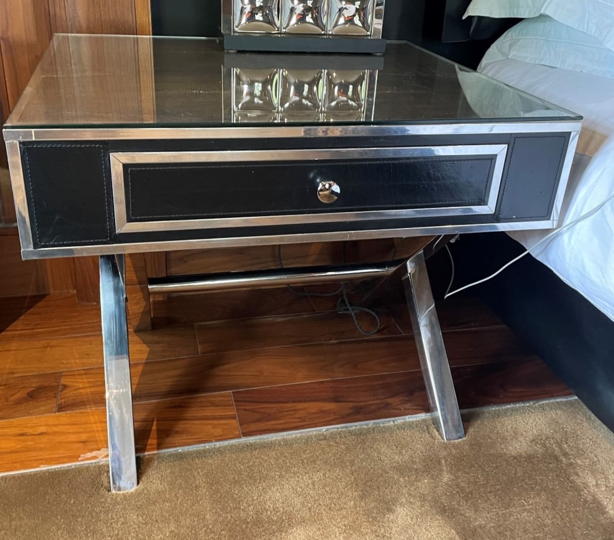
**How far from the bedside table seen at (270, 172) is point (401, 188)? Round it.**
6 inches

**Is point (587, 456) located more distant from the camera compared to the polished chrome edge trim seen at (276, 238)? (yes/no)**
yes

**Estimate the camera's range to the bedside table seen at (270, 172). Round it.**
44 inches

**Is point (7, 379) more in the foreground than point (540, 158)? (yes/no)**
no

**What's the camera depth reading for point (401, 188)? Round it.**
45 inches

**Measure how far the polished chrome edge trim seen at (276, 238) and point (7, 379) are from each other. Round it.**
21 inches

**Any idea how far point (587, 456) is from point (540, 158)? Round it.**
17 inches

